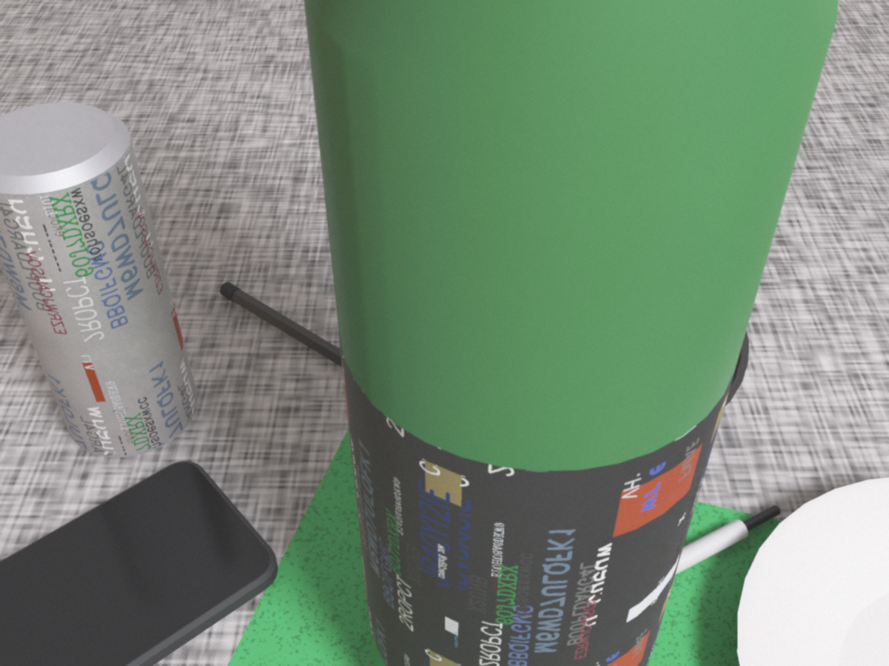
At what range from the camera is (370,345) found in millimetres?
182

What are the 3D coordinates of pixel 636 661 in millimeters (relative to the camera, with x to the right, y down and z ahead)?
(51, 88, 256)

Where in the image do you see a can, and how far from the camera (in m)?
(92, 278), 0.320 m

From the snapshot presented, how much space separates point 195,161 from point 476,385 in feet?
1.362

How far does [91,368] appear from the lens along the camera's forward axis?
0.345 meters

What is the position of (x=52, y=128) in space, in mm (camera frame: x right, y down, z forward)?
(-129, -67, 314)

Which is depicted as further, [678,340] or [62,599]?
[62,599]

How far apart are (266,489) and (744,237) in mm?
258

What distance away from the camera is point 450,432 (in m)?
0.181

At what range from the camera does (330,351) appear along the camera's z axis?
42.0 centimetres

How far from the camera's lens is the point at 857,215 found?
1.652ft

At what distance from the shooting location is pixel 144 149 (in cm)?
55.2

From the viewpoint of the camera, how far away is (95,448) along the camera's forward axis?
1.239ft

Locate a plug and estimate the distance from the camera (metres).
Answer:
(722, 538), 0.347 metres

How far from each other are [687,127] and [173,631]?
0.844 ft

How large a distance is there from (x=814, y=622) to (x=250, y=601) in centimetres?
19.3

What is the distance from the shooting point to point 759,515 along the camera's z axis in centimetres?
35.6

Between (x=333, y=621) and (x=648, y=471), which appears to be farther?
(x=333, y=621)

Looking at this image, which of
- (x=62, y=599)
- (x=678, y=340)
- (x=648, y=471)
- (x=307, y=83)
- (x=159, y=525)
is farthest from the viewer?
(x=307, y=83)
